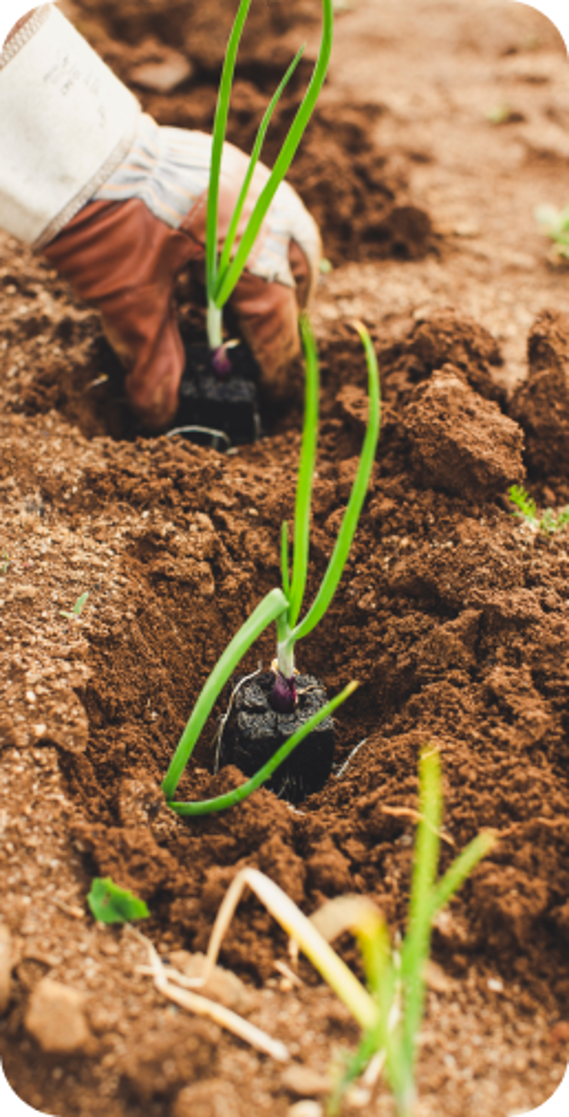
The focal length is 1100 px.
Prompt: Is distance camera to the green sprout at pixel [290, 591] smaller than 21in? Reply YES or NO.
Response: YES

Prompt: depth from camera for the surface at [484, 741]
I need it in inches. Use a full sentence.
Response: The range from the camera to the surface at [484, 741] is 15.5in.

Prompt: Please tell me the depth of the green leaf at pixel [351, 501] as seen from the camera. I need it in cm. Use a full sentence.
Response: The camera sees the green leaf at pixel [351, 501] at a depth of 34.4cm.

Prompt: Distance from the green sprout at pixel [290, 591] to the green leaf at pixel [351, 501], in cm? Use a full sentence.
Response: The green sprout at pixel [290, 591] lies at a distance from the green leaf at pixel [351, 501] of about 4.6cm.

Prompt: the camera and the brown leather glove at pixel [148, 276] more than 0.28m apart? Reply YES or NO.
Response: YES

